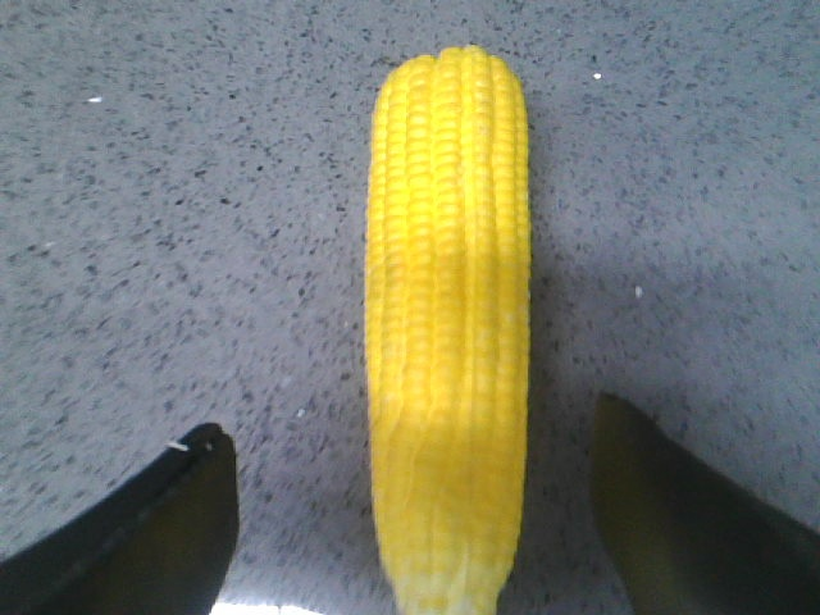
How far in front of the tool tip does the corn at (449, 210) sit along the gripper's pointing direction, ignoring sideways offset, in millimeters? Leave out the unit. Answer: 76
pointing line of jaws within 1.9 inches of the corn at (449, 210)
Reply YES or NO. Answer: YES
